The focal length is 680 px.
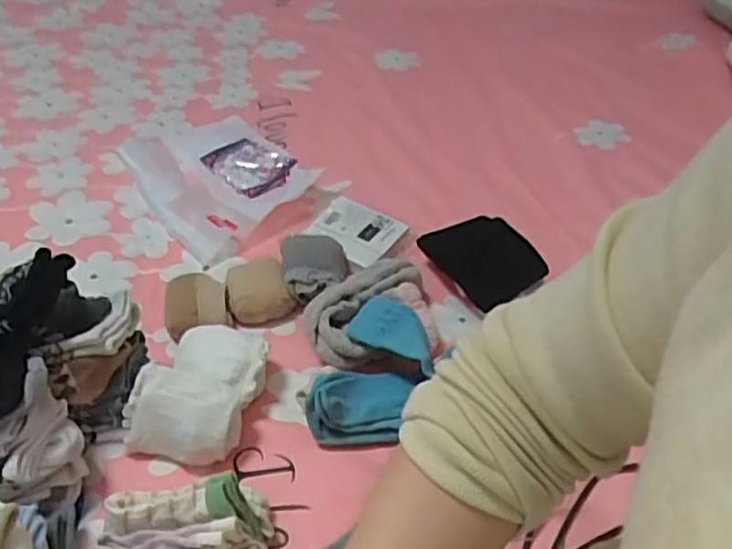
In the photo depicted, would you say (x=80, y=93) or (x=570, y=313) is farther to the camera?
(x=80, y=93)

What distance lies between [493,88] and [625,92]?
9.46 inches

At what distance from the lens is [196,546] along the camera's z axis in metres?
0.46

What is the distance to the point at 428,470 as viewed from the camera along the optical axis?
340mm

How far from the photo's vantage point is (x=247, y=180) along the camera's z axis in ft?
2.82

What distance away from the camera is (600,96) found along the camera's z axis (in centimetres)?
120.7

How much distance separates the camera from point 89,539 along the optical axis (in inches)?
20.65

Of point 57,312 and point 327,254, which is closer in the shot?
point 57,312

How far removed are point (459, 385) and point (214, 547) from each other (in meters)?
0.22

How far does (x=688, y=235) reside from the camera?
262 mm

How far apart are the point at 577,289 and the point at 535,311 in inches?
1.16

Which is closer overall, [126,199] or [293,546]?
[293,546]

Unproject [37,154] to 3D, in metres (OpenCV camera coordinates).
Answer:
(-0.411, -0.150, 0.852)

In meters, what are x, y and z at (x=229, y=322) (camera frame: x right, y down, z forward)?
(-0.137, 0.048, 0.685)

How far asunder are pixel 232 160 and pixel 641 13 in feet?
2.70

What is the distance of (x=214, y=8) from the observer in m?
1.17

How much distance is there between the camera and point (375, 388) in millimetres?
606

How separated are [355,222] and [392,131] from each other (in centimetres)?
44.5

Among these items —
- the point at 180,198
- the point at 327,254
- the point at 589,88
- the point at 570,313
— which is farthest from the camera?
the point at 589,88

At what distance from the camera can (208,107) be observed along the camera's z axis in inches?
38.92

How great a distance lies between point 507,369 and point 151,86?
841 millimetres

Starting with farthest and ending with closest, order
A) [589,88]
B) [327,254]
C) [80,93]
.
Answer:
[589,88] → [80,93] → [327,254]

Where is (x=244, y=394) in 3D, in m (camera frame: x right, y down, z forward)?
(-0.105, 0.104, 0.588)
